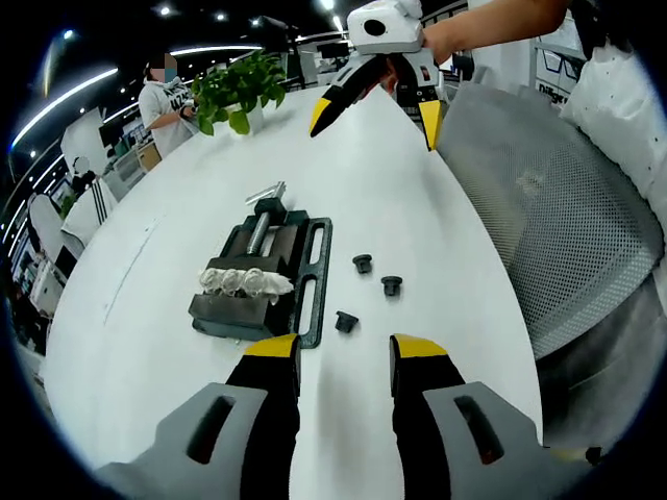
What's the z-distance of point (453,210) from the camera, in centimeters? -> I'd estimate 25.9 centimeters.
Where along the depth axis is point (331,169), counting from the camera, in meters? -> Roughly 0.372 meters from the viewpoint.
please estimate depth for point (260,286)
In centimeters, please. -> Point (260,286) sits about 15.8 centimeters away.
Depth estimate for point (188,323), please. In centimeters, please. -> 19.0 centimeters.
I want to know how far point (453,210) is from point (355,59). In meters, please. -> approx 0.234 meters
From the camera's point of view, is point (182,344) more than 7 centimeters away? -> yes
